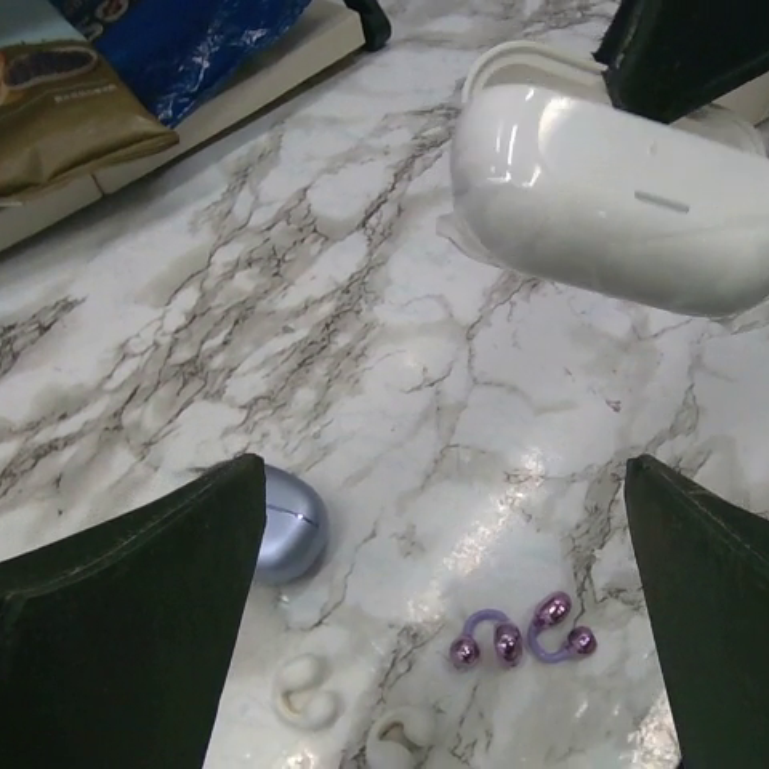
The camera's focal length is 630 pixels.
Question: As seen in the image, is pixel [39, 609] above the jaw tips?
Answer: No

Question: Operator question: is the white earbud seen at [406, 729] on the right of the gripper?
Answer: No

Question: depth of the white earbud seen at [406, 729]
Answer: ~24.2 centimetres

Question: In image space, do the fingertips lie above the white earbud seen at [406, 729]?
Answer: Yes

